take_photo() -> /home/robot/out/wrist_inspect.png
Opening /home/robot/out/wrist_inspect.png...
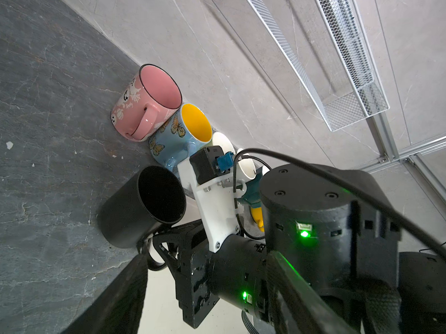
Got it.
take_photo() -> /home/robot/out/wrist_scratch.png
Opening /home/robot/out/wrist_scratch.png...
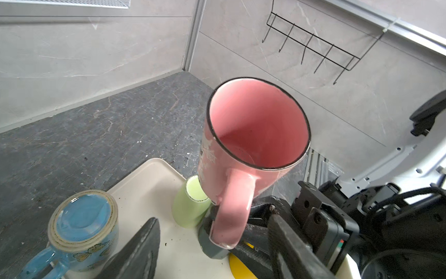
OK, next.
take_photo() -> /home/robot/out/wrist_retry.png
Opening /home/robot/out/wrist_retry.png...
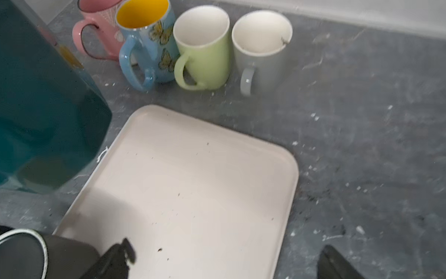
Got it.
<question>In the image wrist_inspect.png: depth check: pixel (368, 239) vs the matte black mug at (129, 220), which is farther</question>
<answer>matte black mug at (129, 220)</answer>
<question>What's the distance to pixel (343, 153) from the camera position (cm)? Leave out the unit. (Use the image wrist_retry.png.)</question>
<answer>34.5</answer>
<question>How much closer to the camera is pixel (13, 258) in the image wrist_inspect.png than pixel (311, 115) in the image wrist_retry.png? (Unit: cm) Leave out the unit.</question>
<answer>18.7</answer>
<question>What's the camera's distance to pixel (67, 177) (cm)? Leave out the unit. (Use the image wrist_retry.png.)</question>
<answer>14.3</answer>
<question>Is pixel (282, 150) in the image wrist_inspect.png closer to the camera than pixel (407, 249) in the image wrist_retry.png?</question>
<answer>no</answer>
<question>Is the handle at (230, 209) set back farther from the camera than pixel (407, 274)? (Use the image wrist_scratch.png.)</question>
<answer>no</answer>
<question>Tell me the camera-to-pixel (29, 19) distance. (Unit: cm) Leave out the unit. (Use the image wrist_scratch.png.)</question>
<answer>33.9</answer>
